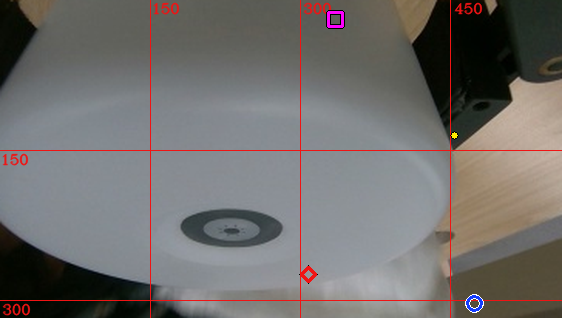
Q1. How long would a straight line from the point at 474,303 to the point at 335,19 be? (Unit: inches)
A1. 68.3 inches

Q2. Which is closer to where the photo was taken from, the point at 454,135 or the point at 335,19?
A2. The point at 335,19

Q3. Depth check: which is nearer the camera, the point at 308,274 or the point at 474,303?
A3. The point at 308,274

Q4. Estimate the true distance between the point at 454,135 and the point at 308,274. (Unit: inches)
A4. 1.9 inches

